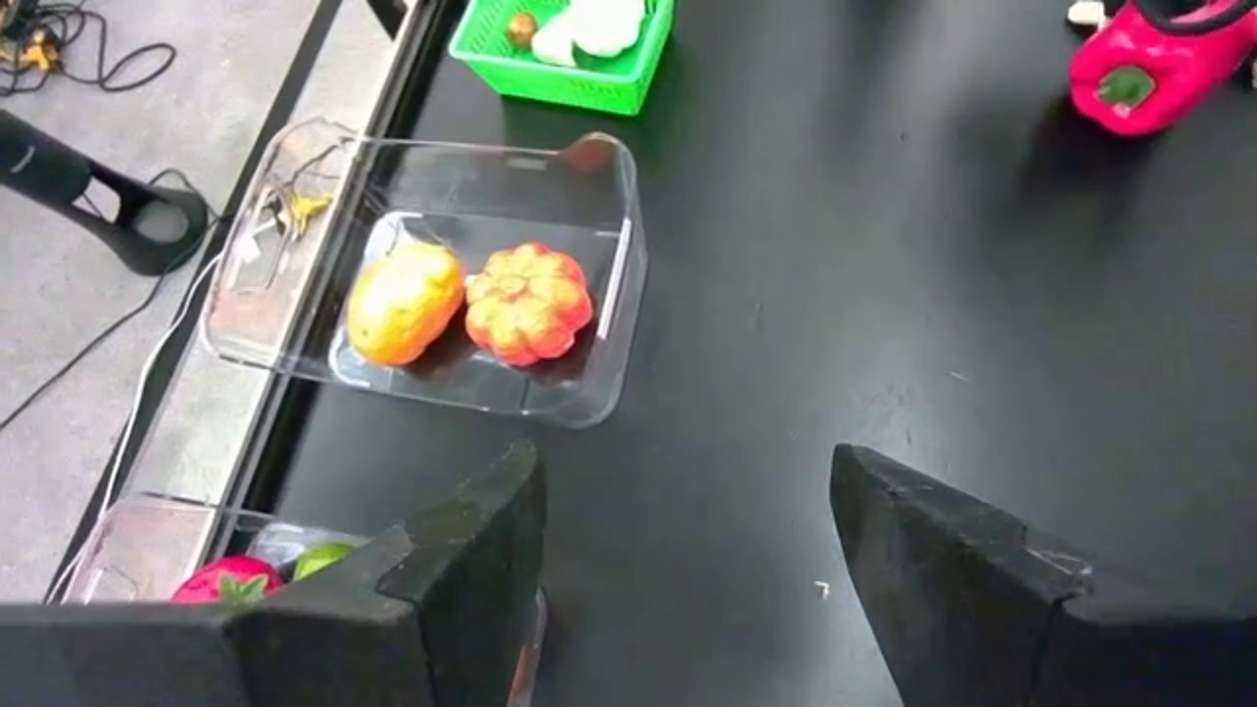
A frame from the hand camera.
Q: Panning a tight window horizontally from the orange pumpkin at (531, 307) toward the red pepper at (1146, 71): is that a pan to the right or left?
A: Right.
Q: Rotate the picture 270 degrees clockwise. Does the orange pumpkin end up below or above the red pepper at (1146, 71)?
A: Below.
Q: Were the photo printed and hung upside down on a wall, which of the orange pumpkin or the red pepper at (1146, 71) would be seen nearer the ceiling?
A: The orange pumpkin.
